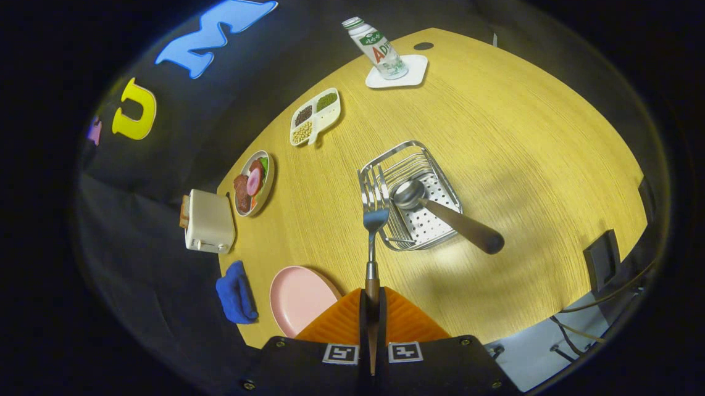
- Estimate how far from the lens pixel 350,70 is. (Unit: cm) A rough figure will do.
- Depth: 50 cm.
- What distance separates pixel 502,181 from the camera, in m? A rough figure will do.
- 0.21 m or so.
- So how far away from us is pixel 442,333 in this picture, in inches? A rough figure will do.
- Approximately 3 in.
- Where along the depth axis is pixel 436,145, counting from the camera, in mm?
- About 276 mm from the camera.
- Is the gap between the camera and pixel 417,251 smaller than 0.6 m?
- yes
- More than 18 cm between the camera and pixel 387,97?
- yes
